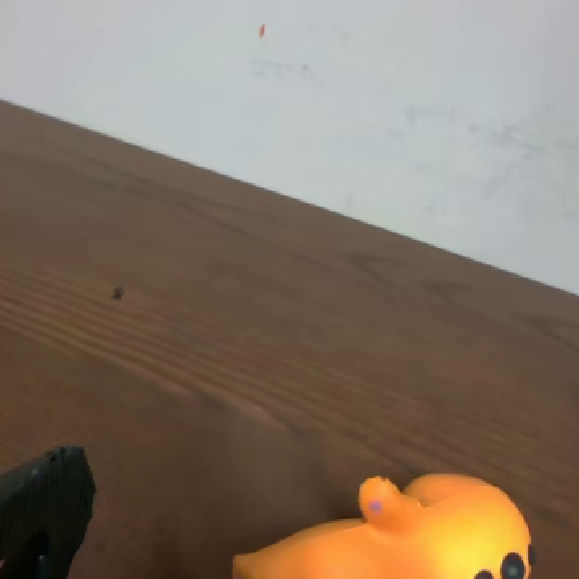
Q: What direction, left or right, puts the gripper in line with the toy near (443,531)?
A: right
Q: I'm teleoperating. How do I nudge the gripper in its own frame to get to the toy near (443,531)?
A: 1.8 inches to the right, 4.2 inches down, 3.0 inches forward
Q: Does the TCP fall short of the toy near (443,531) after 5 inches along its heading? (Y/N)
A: N
